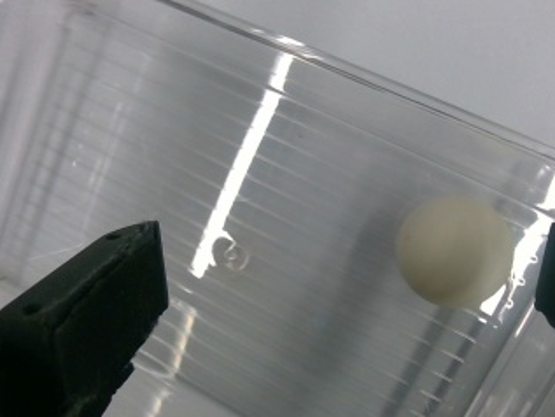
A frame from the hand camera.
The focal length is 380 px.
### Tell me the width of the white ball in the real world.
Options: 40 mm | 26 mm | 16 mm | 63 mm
40 mm

